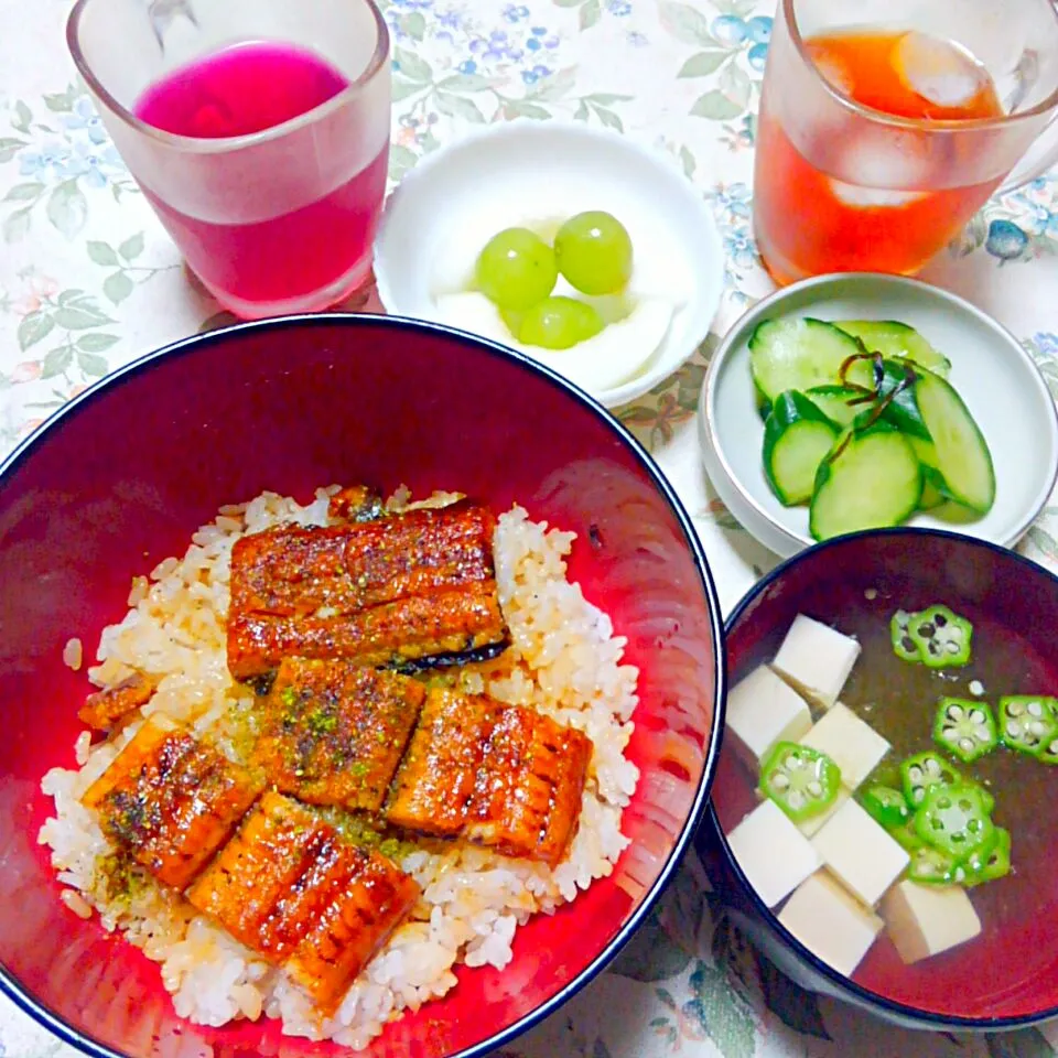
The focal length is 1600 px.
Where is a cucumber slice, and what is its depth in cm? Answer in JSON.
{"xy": [941, 434], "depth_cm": 47.8}
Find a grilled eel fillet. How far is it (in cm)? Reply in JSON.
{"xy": [367, 593], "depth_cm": 44.4}
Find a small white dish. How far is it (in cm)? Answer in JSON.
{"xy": [547, 198], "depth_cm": 51.5}
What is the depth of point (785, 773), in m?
0.444
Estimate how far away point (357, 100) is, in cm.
44.0
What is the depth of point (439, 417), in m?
0.460
